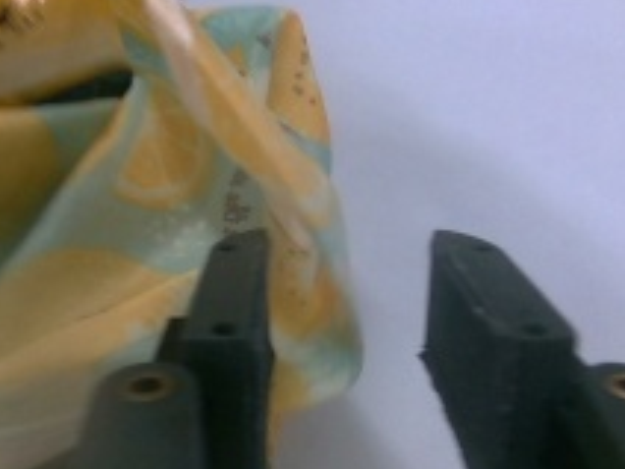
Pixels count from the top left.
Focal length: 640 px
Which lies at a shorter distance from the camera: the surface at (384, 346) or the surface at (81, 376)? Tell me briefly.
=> Looks like the surface at (81, 376).
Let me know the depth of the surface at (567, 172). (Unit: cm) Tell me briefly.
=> 22.1 centimetres or so.
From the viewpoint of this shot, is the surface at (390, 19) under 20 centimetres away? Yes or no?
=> No.
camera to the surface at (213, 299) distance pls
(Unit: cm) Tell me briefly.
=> Looks like 7.8 centimetres.
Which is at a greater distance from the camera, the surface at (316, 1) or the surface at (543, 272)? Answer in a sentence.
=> The surface at (316, 1) is further away.
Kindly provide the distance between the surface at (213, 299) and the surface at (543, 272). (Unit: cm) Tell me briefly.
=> Somewhere around 14.4 centimetres.
